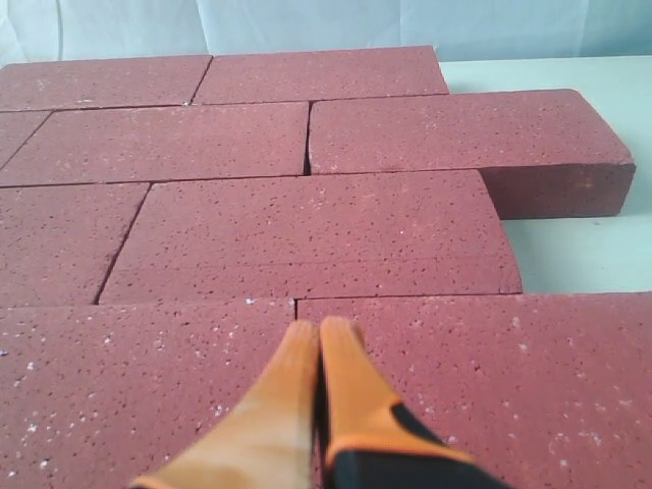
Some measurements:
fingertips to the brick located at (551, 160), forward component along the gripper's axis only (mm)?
Estimated 253 millimeters.
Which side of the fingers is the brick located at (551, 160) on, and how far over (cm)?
16.6 centimeters to the right, roughly.
